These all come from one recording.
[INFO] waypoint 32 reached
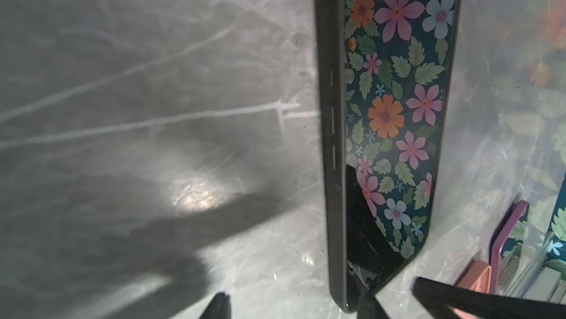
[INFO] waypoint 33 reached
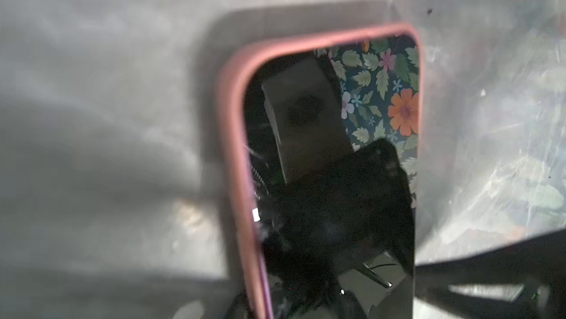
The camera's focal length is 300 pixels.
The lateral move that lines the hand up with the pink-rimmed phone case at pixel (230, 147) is 1.6cm left.
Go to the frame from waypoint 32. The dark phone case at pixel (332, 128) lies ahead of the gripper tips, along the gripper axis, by 4.5cm.
